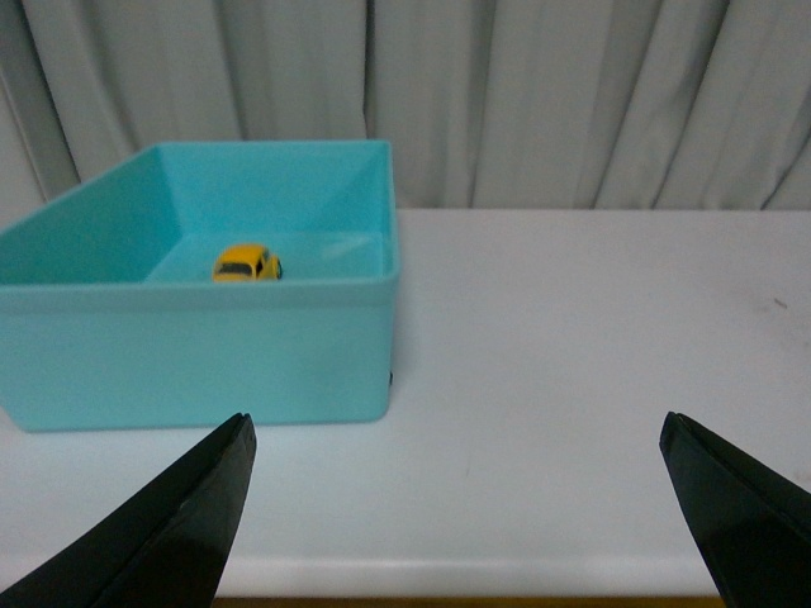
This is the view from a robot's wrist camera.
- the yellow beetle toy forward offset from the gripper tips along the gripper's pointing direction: 33.4 cm
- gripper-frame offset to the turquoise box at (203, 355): 12.3 cm left, 9.6 cm down, 15.9 cm forward
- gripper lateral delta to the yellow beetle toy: 14.8 cm left
